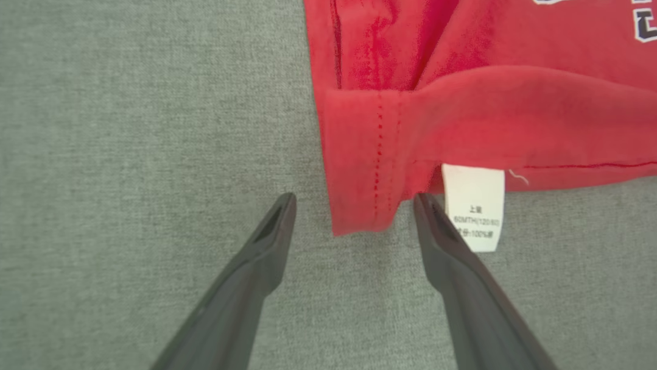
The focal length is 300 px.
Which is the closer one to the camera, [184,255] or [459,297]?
[459,297]

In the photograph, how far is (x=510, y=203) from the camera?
0.433 ft

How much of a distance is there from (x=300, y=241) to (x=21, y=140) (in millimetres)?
109

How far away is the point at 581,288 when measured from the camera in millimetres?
137

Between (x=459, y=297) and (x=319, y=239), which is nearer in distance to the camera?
(x=459, y=297)

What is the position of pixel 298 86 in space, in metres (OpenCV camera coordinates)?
(-0.013, -0.041, 0.124)

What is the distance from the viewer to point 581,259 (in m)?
0.137

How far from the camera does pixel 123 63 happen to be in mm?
118

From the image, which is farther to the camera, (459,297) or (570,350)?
(570,350)

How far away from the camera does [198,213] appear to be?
11.6 centimetres

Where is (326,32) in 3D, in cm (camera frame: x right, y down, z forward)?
(-0.1, -6.6, 12.5)

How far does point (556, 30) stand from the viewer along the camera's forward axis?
140 millimetres

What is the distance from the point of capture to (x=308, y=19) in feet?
0.414

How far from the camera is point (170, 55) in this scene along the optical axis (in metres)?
0.120

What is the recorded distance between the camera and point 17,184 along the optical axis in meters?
0.110

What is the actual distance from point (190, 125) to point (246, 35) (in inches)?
1.76

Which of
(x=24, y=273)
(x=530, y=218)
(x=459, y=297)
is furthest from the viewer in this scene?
(x=530, y=218)

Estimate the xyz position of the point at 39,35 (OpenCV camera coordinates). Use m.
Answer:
(-0.115, -0.059, 0.117)

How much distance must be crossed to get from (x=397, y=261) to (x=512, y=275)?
0.185 feet

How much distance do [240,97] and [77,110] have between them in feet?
0.197

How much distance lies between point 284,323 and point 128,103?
0.104 meters

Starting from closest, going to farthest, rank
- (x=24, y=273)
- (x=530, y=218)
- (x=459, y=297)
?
(x=459, y=297), (x=24, y=273), (x=530, y=218)

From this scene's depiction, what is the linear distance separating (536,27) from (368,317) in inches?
6.39
